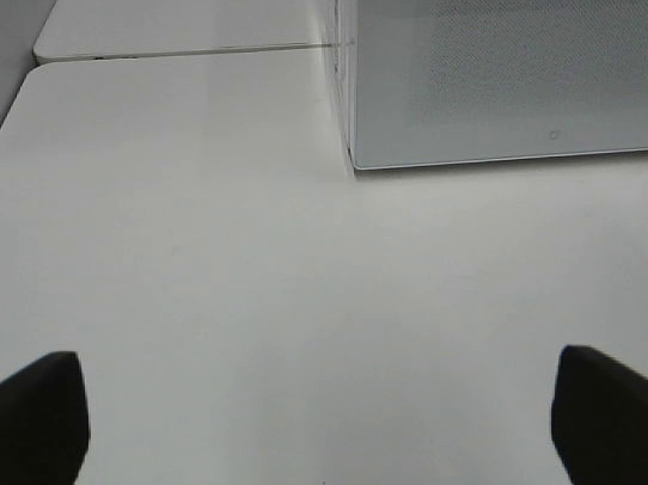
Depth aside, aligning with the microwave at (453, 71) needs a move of 10.3 centimetres to the right and 3.3 centimetres up.
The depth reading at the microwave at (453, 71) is 44.2 centimetres.
